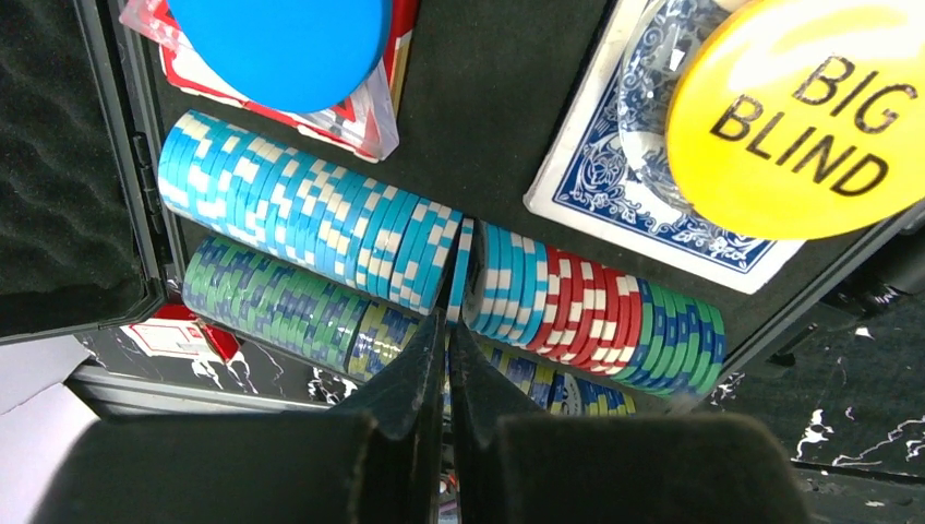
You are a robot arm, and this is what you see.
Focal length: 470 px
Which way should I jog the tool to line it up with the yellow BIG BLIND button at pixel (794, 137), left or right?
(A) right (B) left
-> A
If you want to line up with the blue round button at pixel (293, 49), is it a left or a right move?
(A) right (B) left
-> B
